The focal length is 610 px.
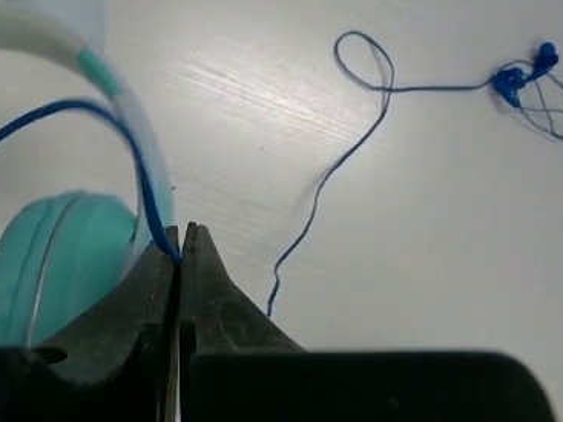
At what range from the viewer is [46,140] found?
1.308ft

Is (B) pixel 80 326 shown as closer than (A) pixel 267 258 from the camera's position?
Yes

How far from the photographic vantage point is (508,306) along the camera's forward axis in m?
0.494

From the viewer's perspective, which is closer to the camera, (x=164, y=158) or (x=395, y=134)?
(x=164, y=158)

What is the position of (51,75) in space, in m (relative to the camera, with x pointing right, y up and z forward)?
(-0.159, 0.093, 0.399)

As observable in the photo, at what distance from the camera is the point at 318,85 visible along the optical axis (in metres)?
0.450

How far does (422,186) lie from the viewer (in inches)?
18.64

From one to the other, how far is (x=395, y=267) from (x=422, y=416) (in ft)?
1.452

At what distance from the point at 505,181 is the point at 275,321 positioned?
0.210 m

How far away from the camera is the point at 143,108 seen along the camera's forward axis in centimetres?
41.7

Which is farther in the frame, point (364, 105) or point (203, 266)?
point (364, 105)

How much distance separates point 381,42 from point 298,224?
153 mm

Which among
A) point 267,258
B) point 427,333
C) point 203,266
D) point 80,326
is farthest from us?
point 427,333

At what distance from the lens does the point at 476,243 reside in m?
0.486

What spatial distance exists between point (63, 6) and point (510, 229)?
38.9 cm

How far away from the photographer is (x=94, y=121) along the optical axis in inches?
16.04

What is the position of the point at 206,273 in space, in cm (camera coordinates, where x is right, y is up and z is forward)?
(-1.3, -1.1, 10.8)

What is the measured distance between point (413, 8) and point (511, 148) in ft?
0.436

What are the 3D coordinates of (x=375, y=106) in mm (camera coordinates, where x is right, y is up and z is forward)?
(69, 79, 462)

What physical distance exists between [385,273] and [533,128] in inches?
6.59

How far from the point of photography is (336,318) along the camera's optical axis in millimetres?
456

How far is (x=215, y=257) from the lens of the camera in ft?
0.385

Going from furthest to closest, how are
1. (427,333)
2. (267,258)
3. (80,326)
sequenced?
(427,333)
(267,258)
(80,326)
